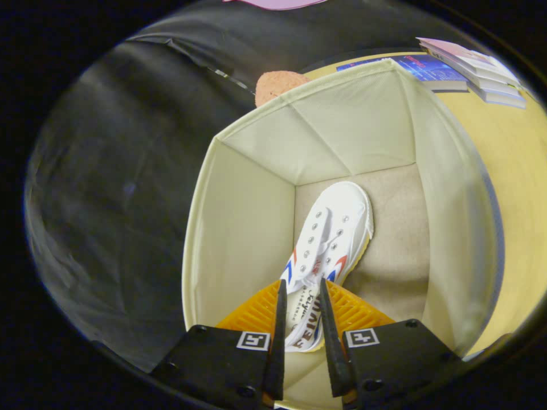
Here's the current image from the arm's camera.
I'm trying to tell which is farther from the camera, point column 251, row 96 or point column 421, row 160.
point column 251, row 96
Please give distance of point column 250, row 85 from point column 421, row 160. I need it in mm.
741
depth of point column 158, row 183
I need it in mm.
448
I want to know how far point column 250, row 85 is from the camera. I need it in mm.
613
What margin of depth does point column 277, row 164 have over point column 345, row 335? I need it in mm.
176
